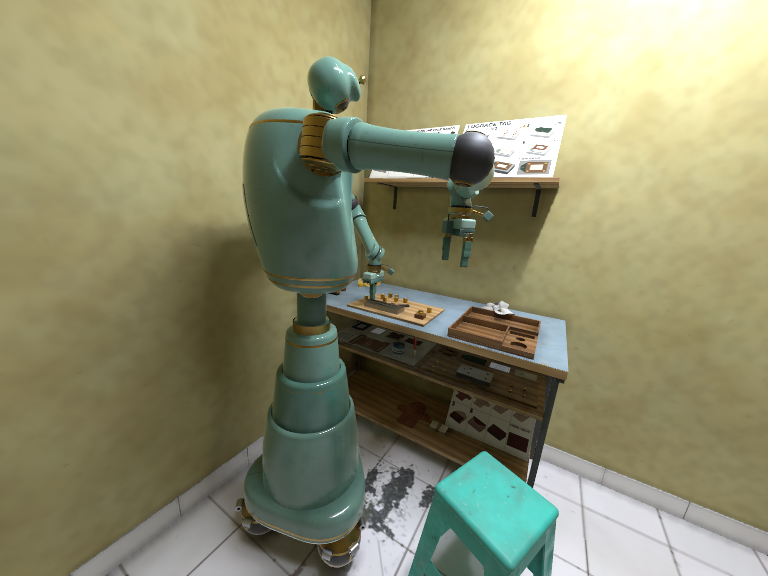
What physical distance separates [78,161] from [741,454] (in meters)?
2.48

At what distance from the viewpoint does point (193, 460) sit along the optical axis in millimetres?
1168

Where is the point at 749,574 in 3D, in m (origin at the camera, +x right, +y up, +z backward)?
(1.393, -1.092, -1.085)

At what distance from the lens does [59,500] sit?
0.83m

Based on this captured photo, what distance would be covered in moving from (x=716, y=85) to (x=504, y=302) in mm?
1049

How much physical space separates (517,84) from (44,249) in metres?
1.78

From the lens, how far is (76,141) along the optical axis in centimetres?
73.6

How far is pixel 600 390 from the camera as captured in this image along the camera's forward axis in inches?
53.20

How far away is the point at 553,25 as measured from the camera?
1.19 meters

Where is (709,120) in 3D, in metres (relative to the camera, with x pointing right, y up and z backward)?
(1.167, 0.601, -1.021)

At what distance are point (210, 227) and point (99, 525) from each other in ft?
3.44

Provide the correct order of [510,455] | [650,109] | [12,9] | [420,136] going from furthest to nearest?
[510,455] → [650,109] → [12,9] → [420,136]

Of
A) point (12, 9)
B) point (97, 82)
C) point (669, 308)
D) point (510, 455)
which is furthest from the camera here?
point (510, 455)

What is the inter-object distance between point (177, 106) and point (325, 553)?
153.9 centimetres

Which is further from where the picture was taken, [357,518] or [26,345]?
[357,518]

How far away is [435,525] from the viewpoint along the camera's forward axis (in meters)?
0.88

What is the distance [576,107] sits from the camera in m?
1.20

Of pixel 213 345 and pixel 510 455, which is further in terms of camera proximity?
pixel 510 455

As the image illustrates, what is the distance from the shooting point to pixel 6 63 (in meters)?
0.63

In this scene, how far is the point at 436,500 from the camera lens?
0.88m

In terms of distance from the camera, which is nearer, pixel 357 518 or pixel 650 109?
pixel 357 518

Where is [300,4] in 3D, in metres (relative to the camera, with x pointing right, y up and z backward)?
(-0.353, 1.200, -1.204)

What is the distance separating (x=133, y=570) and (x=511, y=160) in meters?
2.09
